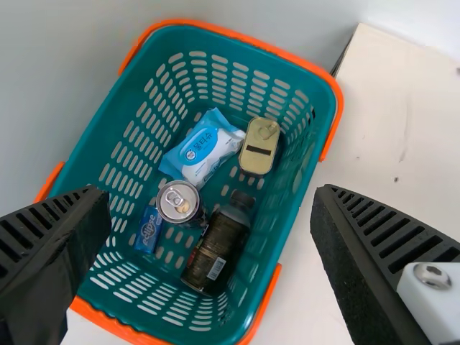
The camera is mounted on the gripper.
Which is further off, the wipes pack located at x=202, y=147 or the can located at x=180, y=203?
I think the wipes pack.
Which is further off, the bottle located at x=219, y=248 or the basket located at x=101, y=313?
I think the bottle.
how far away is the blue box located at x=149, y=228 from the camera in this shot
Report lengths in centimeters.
Around 46.5 cm.
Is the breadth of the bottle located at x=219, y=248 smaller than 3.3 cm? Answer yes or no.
no
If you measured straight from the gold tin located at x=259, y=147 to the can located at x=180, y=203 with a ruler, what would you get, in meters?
Around 0.188 m.
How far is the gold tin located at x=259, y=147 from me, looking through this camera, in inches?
It's about 18.8 in away.
